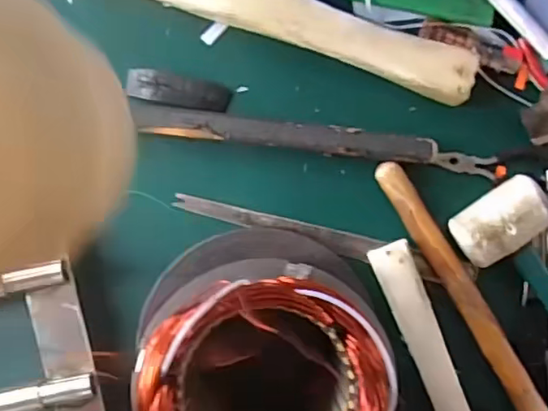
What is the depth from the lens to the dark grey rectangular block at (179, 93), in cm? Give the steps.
Edges: (126, 82), (231, 100)
Physical size parallel to the image plane ≈ 8.7 cm
Size in the image = √((231 - 126)² + (100 - 82)²) = 107 px
Focal length ≈ 590 px
Depth = focal length × physical size / size in the image = 590 × 8.7 / 107 = 48.0 cm
